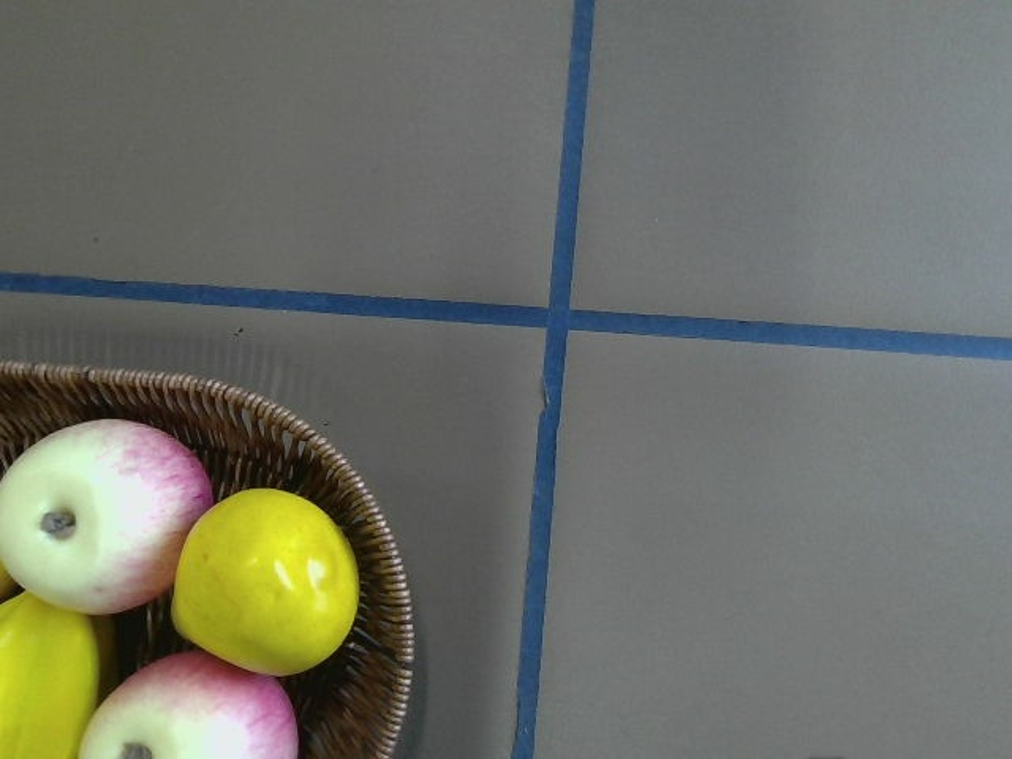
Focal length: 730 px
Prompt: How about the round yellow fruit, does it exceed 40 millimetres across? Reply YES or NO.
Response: YES

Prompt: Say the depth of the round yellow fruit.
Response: 271 millimetres

